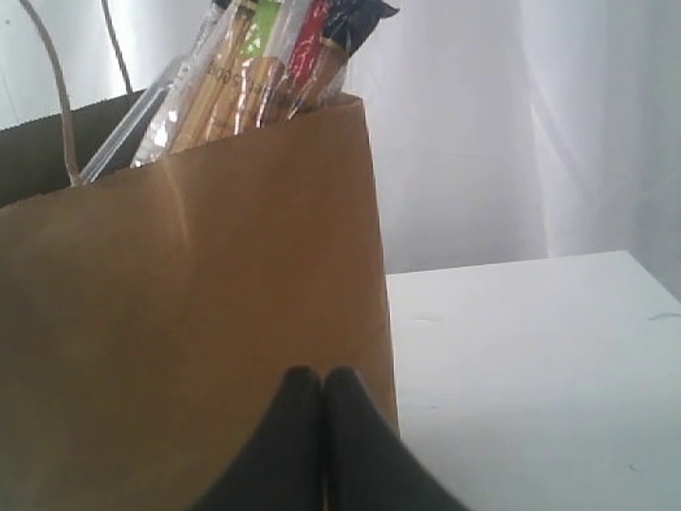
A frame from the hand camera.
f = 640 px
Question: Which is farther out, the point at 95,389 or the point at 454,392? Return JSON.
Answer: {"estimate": "point at 454,392"}

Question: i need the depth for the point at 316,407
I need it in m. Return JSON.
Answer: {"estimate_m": 0.100}

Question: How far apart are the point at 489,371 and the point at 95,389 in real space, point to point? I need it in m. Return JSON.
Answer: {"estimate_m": 0.365}

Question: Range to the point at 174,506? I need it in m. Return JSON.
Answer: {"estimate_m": 0.302}

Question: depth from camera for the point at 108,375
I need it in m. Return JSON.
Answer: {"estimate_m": 0.277}

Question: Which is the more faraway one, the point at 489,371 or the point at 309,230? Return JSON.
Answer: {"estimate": "point at 489,371"}

